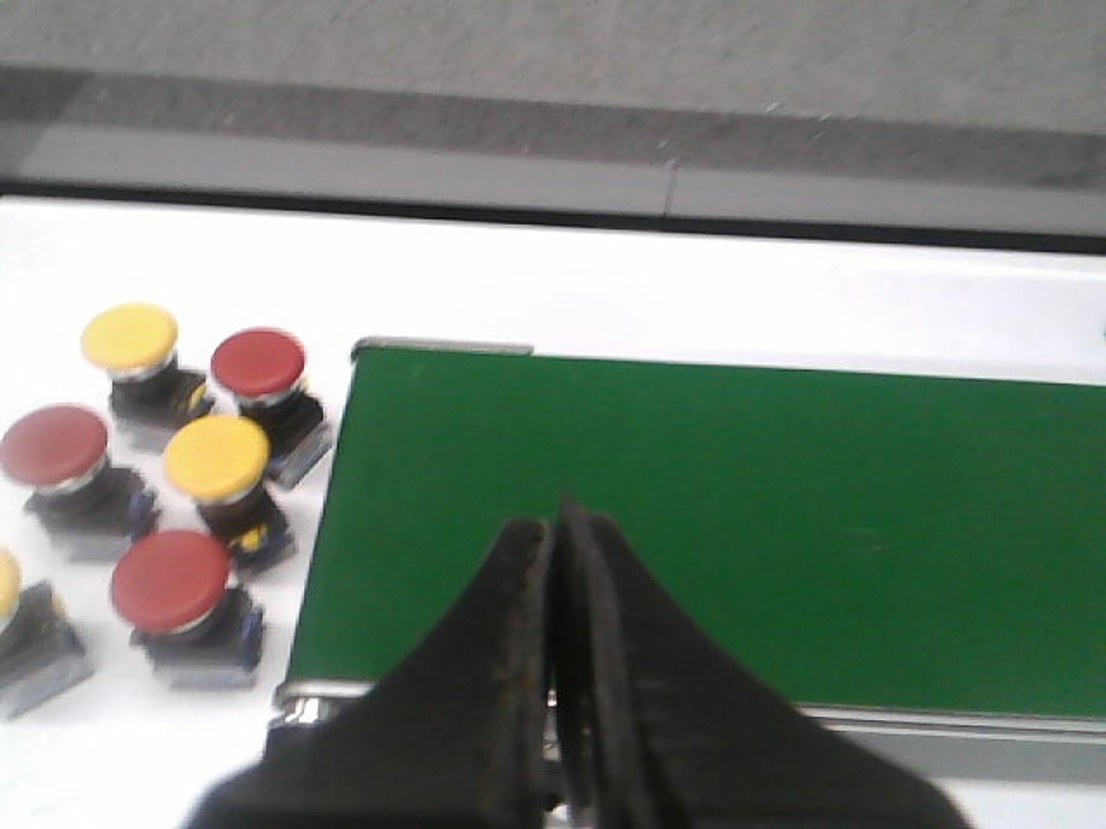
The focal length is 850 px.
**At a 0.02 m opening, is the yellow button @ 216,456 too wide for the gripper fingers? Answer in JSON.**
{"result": true}

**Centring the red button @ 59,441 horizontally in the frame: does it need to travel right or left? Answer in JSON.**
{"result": "right"}

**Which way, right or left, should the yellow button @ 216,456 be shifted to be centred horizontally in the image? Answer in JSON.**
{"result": "right"}

